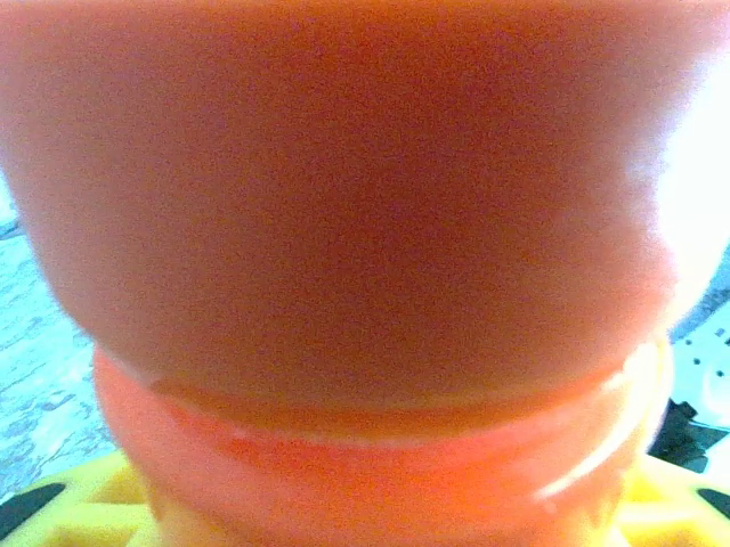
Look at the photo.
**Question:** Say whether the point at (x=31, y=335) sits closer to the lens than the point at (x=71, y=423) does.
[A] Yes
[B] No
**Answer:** B

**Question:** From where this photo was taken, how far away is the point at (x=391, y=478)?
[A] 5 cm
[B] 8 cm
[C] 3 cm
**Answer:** A

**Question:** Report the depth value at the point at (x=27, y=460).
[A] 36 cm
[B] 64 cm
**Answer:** A

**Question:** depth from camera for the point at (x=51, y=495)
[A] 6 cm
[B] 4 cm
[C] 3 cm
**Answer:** A

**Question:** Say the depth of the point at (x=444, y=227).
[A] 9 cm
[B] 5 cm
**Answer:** B

